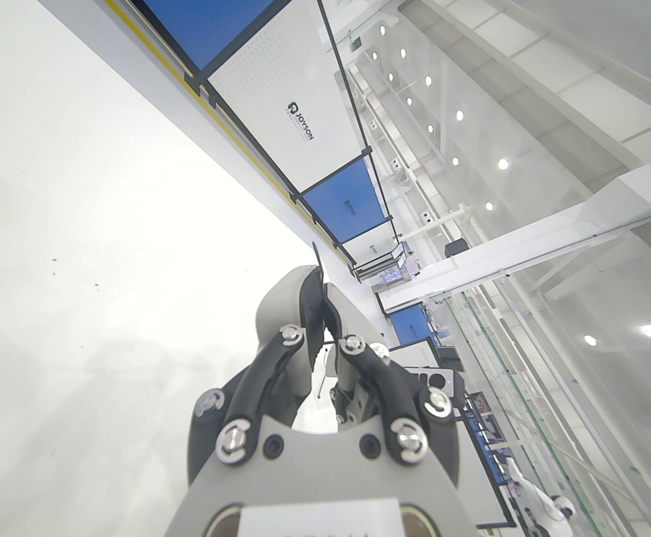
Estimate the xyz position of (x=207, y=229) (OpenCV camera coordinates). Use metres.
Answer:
(-0.165, -0.078, 0.334)

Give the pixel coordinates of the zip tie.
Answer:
[317, 259]

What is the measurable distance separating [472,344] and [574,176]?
3100 millimetres

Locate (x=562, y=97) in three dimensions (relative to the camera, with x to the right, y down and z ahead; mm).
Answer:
(2694, -2074, 2394)

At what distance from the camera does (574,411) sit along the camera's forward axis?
354.2cm

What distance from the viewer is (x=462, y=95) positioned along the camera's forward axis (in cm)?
379.8

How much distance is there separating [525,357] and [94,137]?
5.791 metres

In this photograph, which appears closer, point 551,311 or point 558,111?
point 558,111

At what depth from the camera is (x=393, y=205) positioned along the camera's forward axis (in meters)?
5.204

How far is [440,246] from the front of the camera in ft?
15.522

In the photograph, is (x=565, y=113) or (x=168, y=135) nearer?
(x=168, y=135)

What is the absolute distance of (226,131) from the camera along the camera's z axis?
1.924 m

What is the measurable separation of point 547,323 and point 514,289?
753 millimetres

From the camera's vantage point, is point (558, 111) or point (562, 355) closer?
point (558, 111)

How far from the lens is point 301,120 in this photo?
1.967m

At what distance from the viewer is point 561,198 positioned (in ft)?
9.859

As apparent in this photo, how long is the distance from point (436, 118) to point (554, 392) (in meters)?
5.580

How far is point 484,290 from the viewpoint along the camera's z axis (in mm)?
4595
